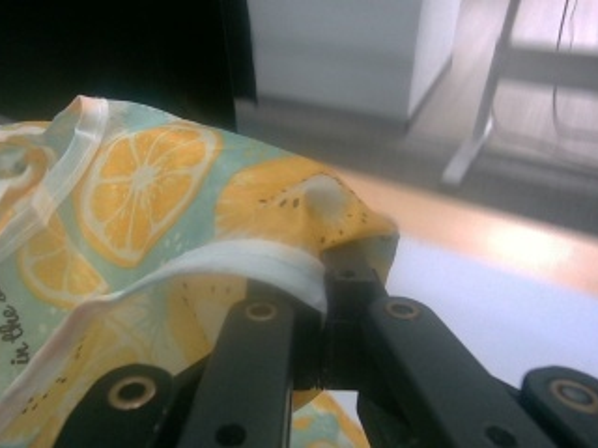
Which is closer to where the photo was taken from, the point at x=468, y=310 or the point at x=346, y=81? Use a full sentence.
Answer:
Comparing the point at x=468, y=310 and the point at x=346, y=81, the smaller distance from the camera belongs to the point at x=468, y=310.
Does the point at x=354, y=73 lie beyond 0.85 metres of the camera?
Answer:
Yes
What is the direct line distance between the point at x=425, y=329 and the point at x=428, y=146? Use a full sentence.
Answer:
A string stretched from the point at x=425, y=329 to the point at x=428, y=146 would measure 1.69 metres.
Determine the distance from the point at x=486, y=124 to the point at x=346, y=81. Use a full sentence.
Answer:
The segment joining the point at x=486, y=124 and the point at x=346, y=81 has a length of 0.58 metres.
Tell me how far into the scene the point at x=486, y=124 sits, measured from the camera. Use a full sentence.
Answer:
From where the picture was taken, the point at x=486, y=124 is about 1.62 metres away.
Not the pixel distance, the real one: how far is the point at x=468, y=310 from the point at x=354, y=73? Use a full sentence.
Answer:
The vector from the point at x=468, y=310 to the point at x=354, y=73 has a length of 1.52 metres.
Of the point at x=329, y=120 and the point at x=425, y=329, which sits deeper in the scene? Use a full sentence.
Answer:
Looking at the point at x=329, y=120 and the point at x=425, y=329, the one further back is the point at x=329, y=120.
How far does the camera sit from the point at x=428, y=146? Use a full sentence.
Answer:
From the viewpoint of this photo, the point at x=428, y=146 is 1.65 metres away.
